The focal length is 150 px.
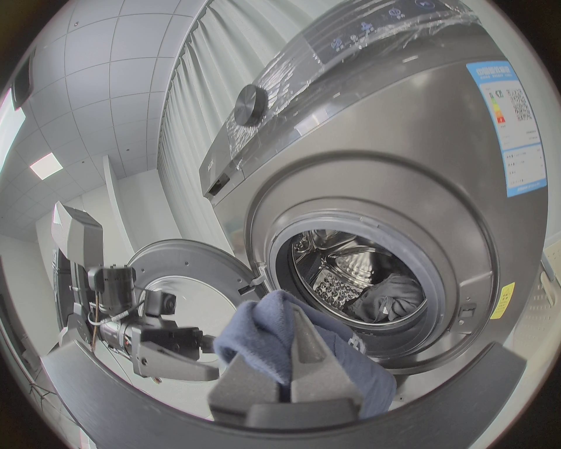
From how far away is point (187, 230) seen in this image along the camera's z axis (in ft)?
9.504

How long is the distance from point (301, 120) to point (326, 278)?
55.5 centimetres

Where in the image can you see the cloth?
(263,328)

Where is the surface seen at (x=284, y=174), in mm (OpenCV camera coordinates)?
(4, -68, 203)

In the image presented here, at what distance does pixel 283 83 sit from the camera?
0.440ft

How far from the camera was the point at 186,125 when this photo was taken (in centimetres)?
138.4

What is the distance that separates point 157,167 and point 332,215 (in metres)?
5.175

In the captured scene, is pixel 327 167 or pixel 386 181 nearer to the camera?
pixel 386 181

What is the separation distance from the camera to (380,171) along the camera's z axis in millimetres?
125

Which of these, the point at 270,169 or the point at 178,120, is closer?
the point at 270,169

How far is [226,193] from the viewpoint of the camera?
315 mm

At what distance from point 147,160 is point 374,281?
4813 millimetres

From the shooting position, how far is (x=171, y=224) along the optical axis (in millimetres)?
3390

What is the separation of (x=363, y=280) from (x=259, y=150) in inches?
22.96

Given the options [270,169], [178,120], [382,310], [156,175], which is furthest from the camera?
[156,175]

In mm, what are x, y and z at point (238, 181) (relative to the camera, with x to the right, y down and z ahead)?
(-77, -78, 265)

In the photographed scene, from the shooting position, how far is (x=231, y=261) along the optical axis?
34.1 centimetres

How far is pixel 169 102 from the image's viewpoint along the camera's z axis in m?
1.593
